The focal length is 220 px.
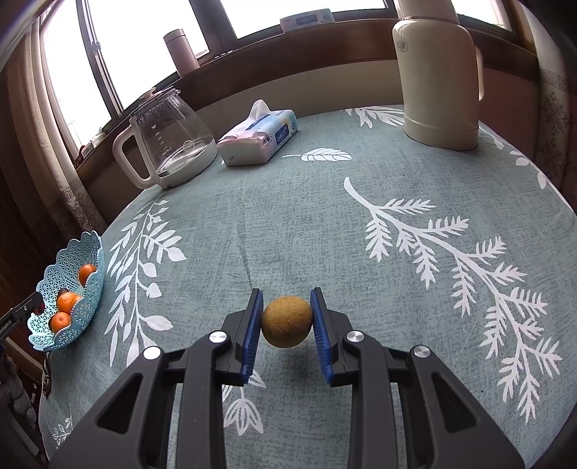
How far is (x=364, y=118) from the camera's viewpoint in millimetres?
342

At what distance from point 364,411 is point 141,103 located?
51.1cm

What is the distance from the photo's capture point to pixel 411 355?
6.4 cm

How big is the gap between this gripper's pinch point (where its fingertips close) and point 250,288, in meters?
0.052

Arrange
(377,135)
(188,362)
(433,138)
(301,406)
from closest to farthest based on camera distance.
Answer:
(188,362)
(301,406)
(433,138)
(377,135)

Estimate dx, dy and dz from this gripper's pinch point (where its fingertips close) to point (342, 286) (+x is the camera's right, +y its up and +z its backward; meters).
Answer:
(0.037, 0.004, -0.017)

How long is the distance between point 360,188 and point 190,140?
338 mm

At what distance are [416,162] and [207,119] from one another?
55.1 cm

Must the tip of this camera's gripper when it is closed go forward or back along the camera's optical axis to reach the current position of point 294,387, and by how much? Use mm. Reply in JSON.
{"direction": "back", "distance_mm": 21}

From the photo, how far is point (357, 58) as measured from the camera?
0.376 m

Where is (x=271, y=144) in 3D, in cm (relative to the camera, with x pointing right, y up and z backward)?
(-2.3, 14.5, -32.2)

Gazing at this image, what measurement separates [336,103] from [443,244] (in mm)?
465

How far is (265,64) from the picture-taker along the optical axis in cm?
41.7

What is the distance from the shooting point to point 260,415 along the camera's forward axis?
0.099 metres

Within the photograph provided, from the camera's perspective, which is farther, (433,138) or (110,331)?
(433,138)

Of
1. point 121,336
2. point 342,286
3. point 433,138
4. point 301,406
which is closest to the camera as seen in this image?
point 301,406

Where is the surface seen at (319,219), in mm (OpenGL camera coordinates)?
(30, 17, -198)

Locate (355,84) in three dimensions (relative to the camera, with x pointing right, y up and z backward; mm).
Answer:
(166, 370, -420)

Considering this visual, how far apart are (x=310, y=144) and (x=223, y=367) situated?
33.0 cm

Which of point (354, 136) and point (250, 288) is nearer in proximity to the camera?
point (250, 288)

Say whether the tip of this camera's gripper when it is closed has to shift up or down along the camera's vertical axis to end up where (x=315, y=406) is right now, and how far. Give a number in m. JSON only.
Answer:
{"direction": "down", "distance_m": 0.056}

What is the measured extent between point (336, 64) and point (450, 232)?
482mm

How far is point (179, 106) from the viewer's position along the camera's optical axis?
337 millimetres

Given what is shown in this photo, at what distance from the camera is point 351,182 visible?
218mm

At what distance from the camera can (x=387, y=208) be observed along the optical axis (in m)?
0.179

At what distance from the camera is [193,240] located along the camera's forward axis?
0.240 metres

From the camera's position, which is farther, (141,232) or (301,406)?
(141,232)
